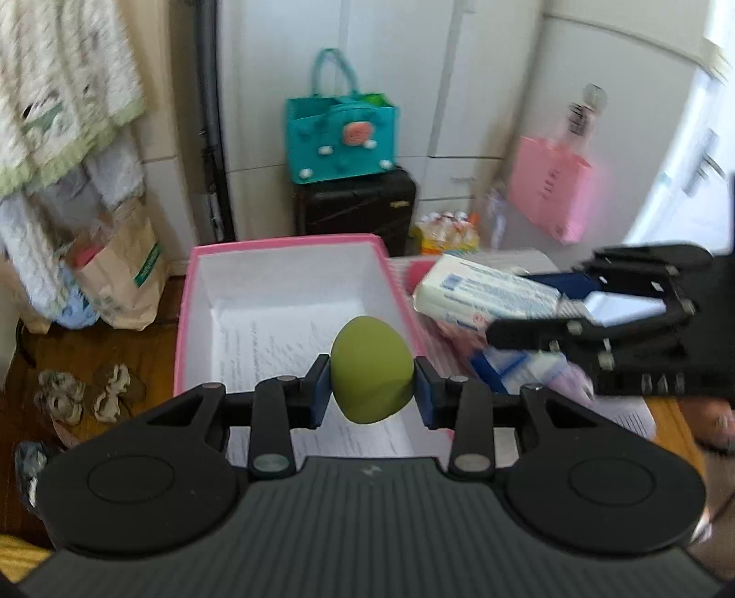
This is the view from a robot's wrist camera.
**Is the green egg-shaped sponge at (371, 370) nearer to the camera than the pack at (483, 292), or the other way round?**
green egg-shaped sponge

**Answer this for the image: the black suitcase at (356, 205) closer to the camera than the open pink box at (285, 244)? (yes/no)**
no

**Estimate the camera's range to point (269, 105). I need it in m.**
0.863

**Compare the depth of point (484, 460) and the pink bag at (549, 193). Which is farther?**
pink bag at (549, 193)

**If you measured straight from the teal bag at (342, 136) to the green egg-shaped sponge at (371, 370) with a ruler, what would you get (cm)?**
80.4

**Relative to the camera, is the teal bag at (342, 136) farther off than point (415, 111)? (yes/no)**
no

